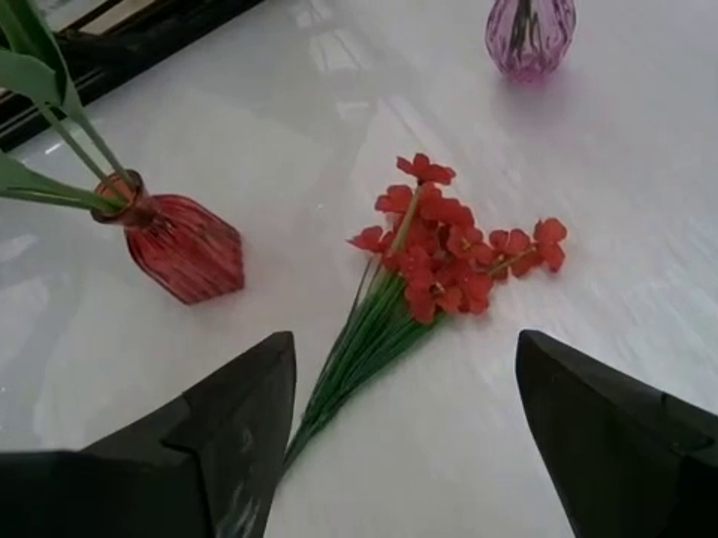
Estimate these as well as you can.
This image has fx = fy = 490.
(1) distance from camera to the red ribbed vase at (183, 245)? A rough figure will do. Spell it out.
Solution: thirty-three centimetres
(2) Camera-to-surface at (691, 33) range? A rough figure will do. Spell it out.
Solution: thirty-six centimetres
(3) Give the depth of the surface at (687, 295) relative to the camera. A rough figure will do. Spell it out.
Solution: twenty-eight centimetres
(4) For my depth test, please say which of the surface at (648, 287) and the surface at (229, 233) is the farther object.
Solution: the surface at (229, 233)
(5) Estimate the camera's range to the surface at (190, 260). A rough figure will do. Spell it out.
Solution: thirty-four centimetres
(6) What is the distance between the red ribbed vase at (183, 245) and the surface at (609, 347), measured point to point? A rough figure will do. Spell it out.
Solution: twenty-eight centimetres
